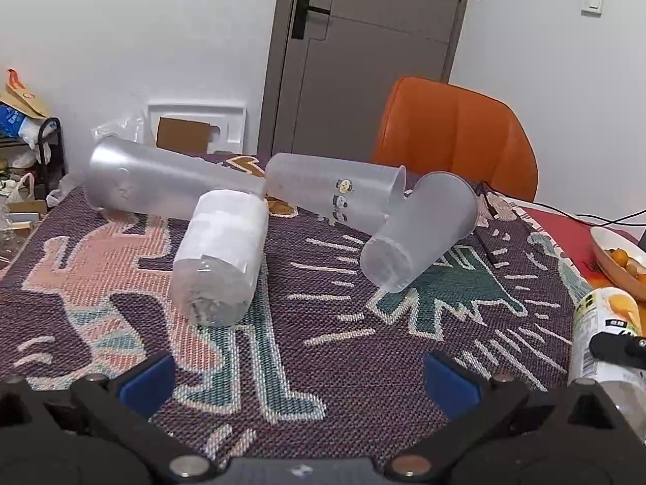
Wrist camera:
the white-labelled bottle seen at (217, 255) z distance from camera (m): 0.244
the orange chair seen at (452, 140) vs the grey door seen at (375, 27) nearer: orange chair
the short cup seen at (420, 230) camera depth (m): 0.335
estimated width of the short cup seen at (420, 230) (m): 0.067
